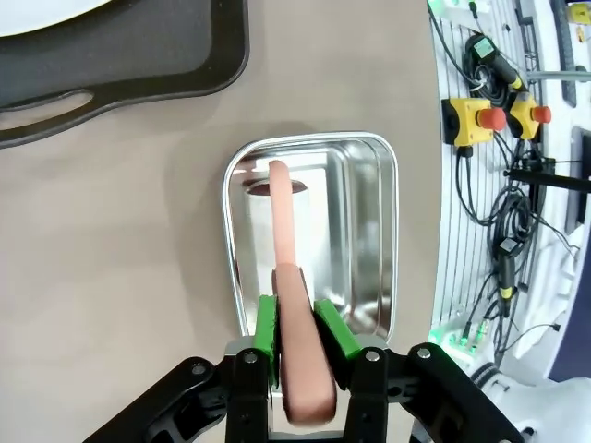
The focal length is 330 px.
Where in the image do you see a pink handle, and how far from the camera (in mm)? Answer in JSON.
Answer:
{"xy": [282, 232], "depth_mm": 169}

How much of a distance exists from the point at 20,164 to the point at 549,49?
1.052 metres

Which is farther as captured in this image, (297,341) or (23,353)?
(23,353)

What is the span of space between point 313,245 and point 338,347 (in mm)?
166

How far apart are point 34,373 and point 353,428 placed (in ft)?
0.870

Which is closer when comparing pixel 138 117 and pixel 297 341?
pixel 297 341

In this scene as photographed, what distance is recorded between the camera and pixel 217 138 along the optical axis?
0.227m

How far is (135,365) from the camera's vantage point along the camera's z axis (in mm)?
234

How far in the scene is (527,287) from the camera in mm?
759

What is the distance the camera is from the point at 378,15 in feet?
0.850

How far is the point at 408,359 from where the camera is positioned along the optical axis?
10.5 centimetres

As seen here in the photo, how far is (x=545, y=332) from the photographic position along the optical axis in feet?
2.884

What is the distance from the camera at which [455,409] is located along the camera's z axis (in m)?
0.079

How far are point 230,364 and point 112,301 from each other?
0.519 ft

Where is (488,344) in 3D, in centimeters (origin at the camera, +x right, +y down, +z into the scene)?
(41.3, 25.1, 60.0)

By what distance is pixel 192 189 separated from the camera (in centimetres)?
22.8

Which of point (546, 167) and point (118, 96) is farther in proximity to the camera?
point (546, 167)

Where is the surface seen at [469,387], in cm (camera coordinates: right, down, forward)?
(5.3, 4.9, 8.5)
